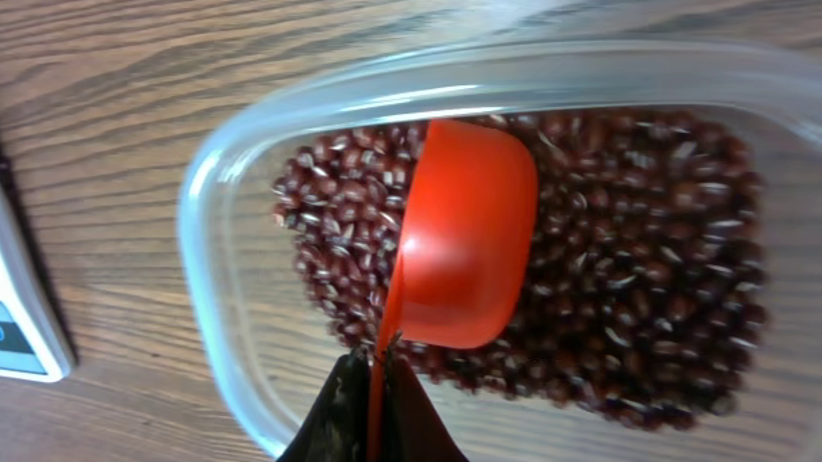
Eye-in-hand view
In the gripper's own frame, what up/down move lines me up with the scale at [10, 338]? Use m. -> You'd move 0.101 meters down.
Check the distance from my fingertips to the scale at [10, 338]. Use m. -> 0.278 meters, roughly.
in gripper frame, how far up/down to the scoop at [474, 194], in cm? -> Move 3.4 centimeters up.
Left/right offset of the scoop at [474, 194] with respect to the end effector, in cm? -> From here, 2.1 centimeters to the right.
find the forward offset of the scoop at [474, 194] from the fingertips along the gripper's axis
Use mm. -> 24 millimeters ahead.
